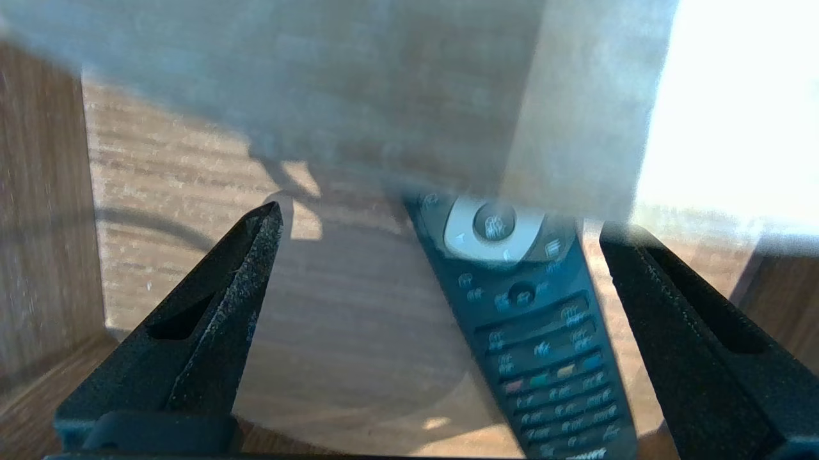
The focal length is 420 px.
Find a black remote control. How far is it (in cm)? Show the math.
Location: (504, 251)
Edge pixels: (470, 347), (596, 298)
Size in pixels = sqrt((596 - 470)^2 + (347 - 298)^2) = 135 px
True size: about 4.7 cm
Depth = focal length * true size / size in pixels = 420 * 4.7 / 135 = 14.6 cm
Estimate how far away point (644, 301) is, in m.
0.095
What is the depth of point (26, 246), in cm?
13.0
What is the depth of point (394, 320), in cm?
16.8
